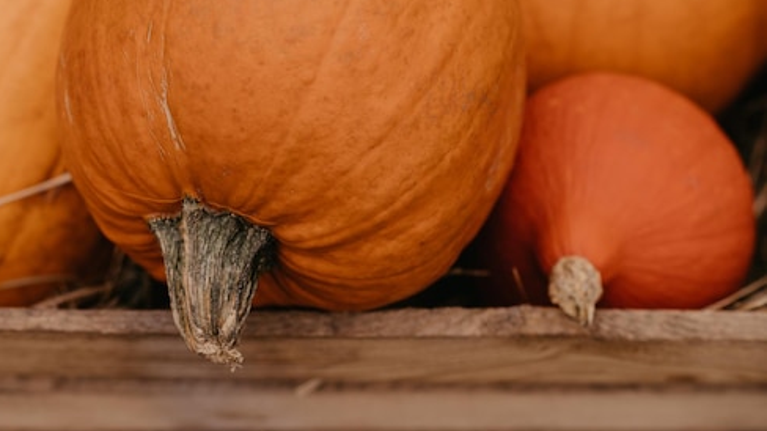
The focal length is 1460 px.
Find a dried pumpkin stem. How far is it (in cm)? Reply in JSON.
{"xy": [212, 276], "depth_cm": 64.7}
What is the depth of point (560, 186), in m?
0.746
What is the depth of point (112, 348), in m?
0.745
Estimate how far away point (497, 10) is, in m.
0.691
